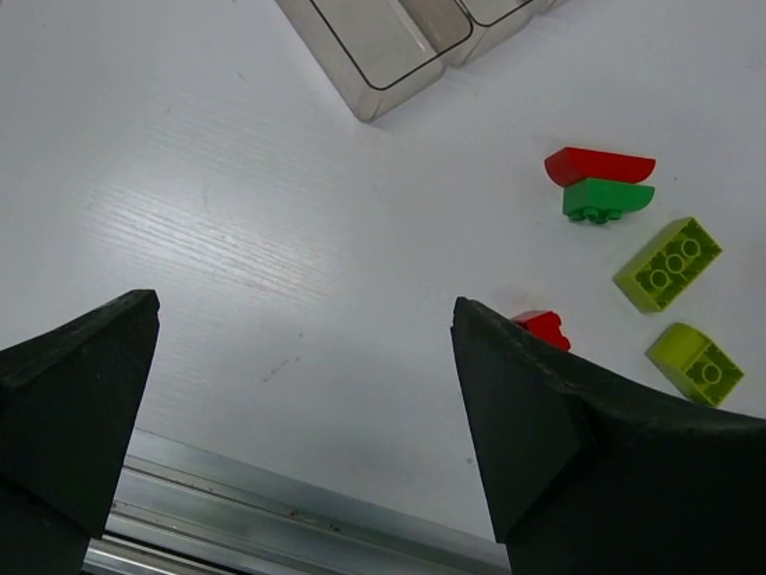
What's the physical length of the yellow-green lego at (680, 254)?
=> 69 millimetres
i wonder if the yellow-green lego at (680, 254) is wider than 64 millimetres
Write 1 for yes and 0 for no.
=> 0
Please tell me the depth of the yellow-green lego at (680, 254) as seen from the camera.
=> 368 millimetres
